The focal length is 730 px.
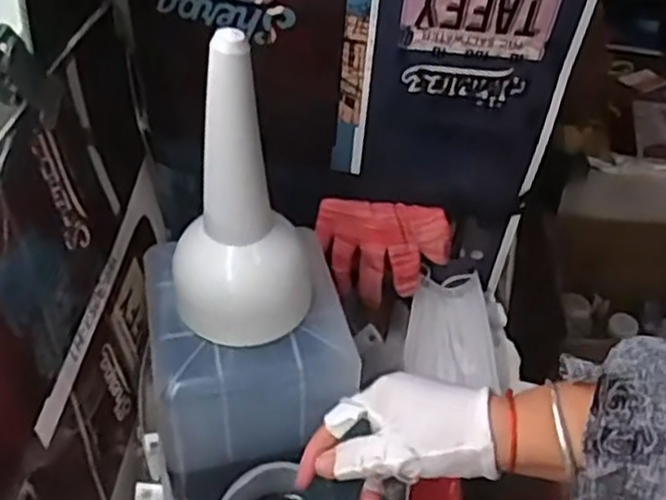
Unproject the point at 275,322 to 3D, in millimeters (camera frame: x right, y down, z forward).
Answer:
(-37, 47, 473)

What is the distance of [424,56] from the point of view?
1.728ft

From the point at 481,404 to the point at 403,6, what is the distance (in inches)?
10.61

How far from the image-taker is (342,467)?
0.43 metres

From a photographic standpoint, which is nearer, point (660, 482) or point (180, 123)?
point (660, 482)

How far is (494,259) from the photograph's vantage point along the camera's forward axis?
26.86 inches

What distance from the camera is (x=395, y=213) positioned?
626 mm

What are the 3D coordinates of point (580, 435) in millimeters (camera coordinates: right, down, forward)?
(138, 103, 399)

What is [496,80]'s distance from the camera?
0.54 m

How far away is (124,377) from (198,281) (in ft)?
0.66

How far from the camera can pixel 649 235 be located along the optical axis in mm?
1387

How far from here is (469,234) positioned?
652mm

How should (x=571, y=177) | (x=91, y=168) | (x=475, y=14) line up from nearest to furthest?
1. (x=475, y=14)
2. (x=91, y=168)
3. (x=571, y=177)

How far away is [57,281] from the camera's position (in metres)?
0.51

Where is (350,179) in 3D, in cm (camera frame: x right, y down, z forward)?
(1.5, -6.0, 62.4)

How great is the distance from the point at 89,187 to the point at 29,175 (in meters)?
0.09

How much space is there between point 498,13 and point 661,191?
94.7 cm

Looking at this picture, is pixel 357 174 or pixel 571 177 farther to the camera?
pixel 571 177

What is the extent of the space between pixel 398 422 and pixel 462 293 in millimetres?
311

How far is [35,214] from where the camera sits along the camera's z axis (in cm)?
48.4

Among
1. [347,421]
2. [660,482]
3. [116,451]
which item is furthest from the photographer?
[116,451]

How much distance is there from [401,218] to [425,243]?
0.102 ft

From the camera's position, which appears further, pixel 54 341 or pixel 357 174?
pixel 357 174
